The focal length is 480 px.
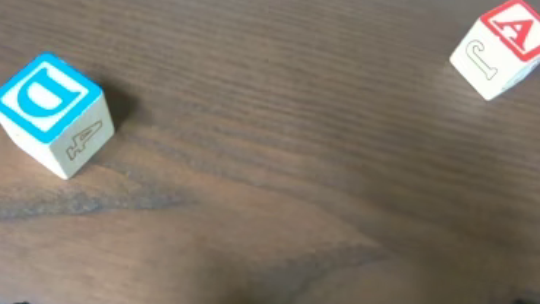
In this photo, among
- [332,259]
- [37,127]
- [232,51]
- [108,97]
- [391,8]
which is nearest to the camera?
[37,127]

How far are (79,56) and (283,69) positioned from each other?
0.09m

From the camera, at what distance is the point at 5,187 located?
18.1cm

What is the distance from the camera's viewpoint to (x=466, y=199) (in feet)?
0.67

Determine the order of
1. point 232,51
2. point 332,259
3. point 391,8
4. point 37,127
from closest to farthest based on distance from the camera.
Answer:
point 37,127
point 332,259
point 232,51
point 391,8

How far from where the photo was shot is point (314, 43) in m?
0.23

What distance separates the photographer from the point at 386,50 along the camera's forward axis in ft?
0.78

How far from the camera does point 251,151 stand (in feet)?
0.66

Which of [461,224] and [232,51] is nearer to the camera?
[461,224]

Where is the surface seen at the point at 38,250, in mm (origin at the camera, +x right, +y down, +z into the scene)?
(-85, 36, 171)

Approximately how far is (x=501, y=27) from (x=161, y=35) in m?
0.15

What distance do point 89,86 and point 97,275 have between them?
2.70 inches

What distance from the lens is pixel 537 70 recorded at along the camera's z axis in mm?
245

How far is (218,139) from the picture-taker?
0.20m

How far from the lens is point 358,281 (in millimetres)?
182

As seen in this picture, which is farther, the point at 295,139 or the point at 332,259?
the point at 295,139

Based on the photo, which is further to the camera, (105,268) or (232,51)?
(232,51)

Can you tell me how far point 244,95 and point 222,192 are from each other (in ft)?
0.16

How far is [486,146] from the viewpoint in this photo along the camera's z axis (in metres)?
0.22

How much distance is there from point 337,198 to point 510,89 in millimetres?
111

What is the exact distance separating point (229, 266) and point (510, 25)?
163mm

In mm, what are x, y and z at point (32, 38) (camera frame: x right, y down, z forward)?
(-107, -51, 213)

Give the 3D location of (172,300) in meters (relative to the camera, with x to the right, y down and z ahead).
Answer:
(-0.035, 0.054, 0.170)
